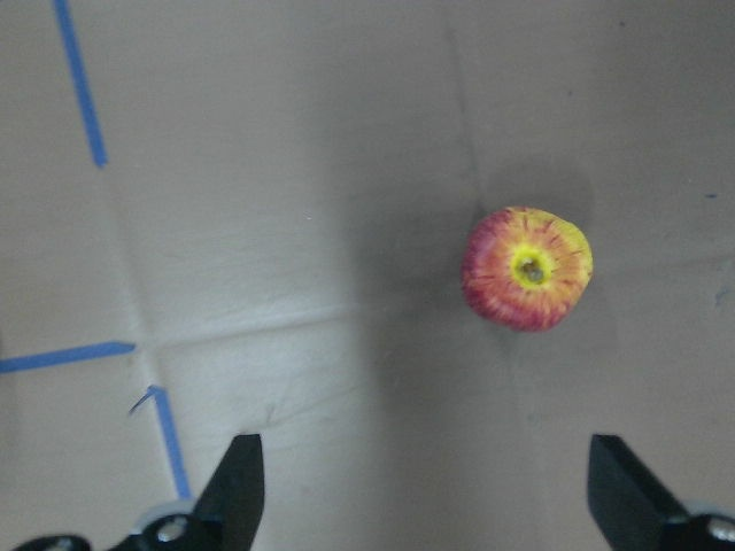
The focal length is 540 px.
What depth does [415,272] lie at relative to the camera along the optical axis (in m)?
0.336

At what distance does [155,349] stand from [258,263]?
9.3 cm

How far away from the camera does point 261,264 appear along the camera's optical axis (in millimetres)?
341

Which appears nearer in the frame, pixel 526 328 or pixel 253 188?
pixel 526 328

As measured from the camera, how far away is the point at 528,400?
34.6cm

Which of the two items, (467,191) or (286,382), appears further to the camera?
(286,382)

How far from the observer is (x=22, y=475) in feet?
1.241

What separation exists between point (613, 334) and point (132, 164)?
320 mm

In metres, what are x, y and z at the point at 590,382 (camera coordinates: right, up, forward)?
(0.136, -0.069, 0.342)

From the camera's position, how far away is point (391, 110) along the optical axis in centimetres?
31.9

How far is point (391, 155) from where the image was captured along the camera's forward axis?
324mm

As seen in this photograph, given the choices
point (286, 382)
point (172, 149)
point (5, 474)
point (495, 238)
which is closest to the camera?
point (495, 238)

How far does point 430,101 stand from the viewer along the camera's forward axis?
317 millimetres

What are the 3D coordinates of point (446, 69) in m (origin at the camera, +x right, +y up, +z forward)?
(0.040, 0.121, 0.313)

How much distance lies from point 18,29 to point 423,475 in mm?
380

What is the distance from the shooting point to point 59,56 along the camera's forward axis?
326 mm

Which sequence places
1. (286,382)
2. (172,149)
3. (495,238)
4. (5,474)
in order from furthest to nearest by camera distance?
1. (5,474)
2. (286,382)
3. (172,149)
4. (495,238)

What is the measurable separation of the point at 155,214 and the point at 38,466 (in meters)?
0.203

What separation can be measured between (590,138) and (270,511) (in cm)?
32.0

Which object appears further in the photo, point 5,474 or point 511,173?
point 5,474

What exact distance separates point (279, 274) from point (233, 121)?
9.8 cm

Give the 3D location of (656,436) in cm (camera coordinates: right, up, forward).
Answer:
(18.0, -10.5, 34.6)

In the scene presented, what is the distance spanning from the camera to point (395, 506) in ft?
1.195
